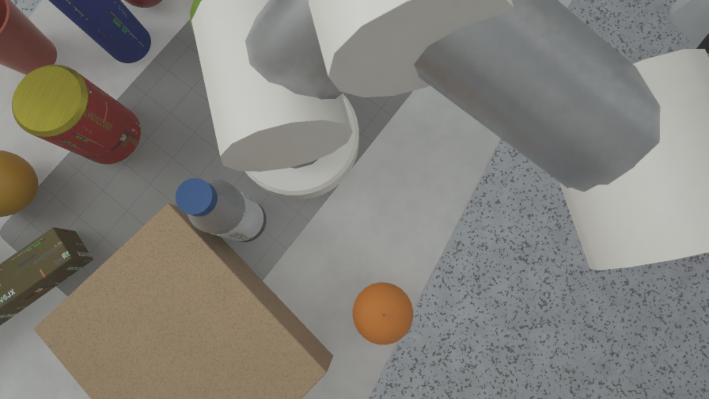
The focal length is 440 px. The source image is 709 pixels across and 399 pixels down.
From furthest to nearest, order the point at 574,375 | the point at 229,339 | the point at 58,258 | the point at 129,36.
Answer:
the point at 574,375, the point at 129,36, the point at 58,258, the point at 229,339

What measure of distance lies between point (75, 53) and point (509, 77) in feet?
1.782

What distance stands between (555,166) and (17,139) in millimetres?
593

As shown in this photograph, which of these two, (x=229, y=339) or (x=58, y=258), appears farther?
(x=58, y=258)

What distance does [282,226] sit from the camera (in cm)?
50.1

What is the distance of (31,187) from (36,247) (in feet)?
0.231

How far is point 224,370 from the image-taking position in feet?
1.288

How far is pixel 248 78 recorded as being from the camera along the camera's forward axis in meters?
0.308

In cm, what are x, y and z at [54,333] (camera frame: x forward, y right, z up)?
(40.2, -27.6, -12.3)

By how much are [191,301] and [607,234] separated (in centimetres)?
34.4

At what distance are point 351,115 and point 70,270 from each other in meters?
0.356

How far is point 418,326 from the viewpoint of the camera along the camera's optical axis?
1.223 m

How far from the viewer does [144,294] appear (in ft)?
1.332

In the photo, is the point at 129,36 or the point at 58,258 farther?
the point at 129,36

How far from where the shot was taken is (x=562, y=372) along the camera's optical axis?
1.194 metres

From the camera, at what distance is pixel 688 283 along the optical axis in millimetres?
1228

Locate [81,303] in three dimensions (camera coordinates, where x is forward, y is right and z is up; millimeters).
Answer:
(406, -254, -97)

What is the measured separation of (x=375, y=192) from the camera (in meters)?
0.507

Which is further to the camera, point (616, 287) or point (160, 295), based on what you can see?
point (616, 287)

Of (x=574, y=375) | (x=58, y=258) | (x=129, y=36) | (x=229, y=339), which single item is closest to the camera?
(x=229, y=339)

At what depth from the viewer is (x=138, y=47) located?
20.56 inches

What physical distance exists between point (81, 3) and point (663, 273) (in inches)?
57.26

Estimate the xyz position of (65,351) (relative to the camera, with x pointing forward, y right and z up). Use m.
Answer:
(0.399, -0.264, -0.138)
